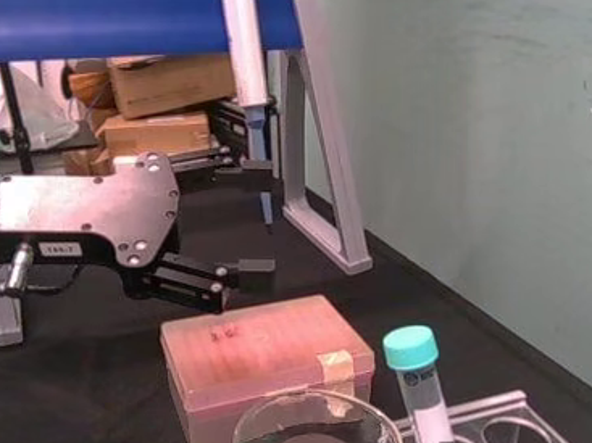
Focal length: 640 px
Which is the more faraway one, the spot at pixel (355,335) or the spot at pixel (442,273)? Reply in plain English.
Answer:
That's the spot at pixel (442,273).
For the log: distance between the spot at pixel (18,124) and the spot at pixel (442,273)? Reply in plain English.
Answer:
Best guess: 830 mm.
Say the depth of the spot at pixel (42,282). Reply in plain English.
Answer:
Maybe 573 mm.
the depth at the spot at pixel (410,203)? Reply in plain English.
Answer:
Somewhere near 1277 mm.
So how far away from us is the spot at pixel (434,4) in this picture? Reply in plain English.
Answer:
I'd estimate 1101 mm.
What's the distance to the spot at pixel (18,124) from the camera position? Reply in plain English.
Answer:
It's 1142 mm away.
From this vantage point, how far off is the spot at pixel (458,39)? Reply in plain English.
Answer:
About 1058 mm from the camera.
